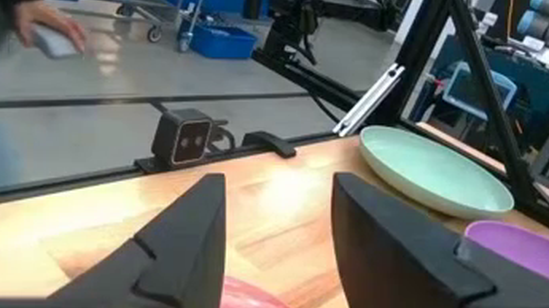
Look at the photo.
<question>What is the depth value of the spot at (x=161, y=157)? A rough figure will do.</question>
<answer>19 inches.</answer>
<question>What is the depth value of the spot at (x=177, y=253)? A rough figure will do.</question>
<answer>3 inches.</answer>
<question>What is the depth value of the spot at (x=234, y=40)? A rough figure will do.</question>
<answer>139 inches.</answer>
<question>What is the depth value of the spot at (x=513, y=167)? A rough figure will do.</question>
<answer>28 inches.</answer>
<question>What is the depth value of the spot at (x=365, y=154)? A rough figure will do.</question>
<answer>25 inches.</answer>
<question>What is the depth value of the spot at (x=360, y=277)? A rough figure will do.</question>
<answer>4 inches.</answer>
<question>In three-dimensional space, how far apart are the spot at (x=328, y=207) and the spot at (x=234, y=40)? A rough figure will do.</question>
<answer>123 inches.</answer>
<question>How far is the spot at (x=328, y=207) from where the picture was taken? A rough figure will do.</question>
<answer>21 inches.</answer>
